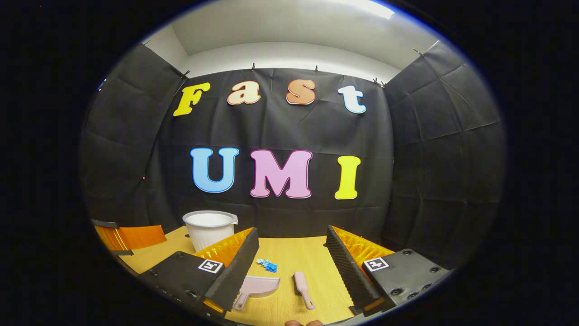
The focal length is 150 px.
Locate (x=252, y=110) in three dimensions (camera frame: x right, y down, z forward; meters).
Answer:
(-0.238, -0.397, 0.817)

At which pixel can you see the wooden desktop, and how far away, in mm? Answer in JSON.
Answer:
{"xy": [294, 256], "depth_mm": 585}

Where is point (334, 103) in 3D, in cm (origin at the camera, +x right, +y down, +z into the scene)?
(31.0, -50.6, 89.4)

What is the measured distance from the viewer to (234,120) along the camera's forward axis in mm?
810

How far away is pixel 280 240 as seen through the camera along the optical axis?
75.8 cm

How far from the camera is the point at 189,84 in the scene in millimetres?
770

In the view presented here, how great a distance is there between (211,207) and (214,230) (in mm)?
416

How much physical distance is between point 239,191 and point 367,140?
0.914 m

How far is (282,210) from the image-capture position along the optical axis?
0.795 metres

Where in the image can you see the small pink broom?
(302,287)

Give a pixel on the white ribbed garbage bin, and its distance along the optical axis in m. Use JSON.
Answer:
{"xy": [209, 228], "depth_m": 0.390}

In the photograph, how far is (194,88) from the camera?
2.525 feet

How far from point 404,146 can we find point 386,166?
225mm

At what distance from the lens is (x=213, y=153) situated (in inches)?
30.54

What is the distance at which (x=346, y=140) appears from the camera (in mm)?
867

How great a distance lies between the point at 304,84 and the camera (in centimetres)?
90.1

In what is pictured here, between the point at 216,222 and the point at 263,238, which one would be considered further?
the point at 263,238

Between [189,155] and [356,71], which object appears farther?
[356,71]

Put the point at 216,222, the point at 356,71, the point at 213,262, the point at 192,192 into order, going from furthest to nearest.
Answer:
the point at 356,71
the point at 192,192
the point at 216,222
the point at 213,262

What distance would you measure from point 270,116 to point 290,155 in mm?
299

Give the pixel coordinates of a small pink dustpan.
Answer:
[260, 287]
